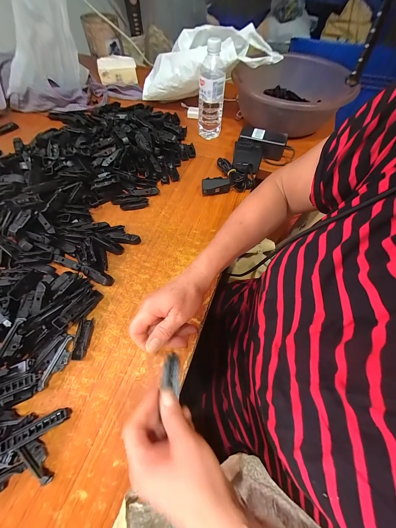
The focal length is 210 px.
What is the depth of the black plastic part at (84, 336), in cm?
34.9
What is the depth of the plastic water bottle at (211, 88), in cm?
56.9
